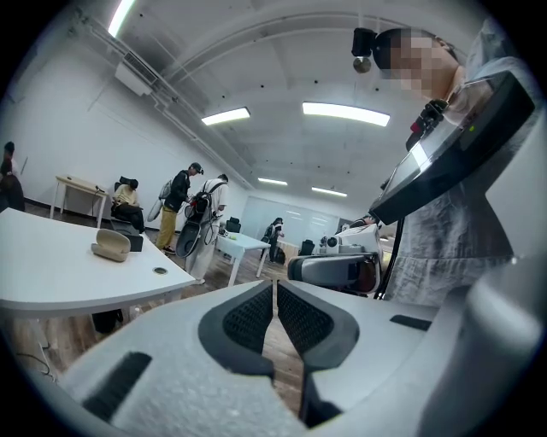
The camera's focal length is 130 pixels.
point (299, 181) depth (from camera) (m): 5.6
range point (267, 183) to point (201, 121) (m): 3.7
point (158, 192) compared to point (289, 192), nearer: point (158, 192)
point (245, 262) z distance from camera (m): 3.1
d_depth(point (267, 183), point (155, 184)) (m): 3.3
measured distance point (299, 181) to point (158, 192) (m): 5.2
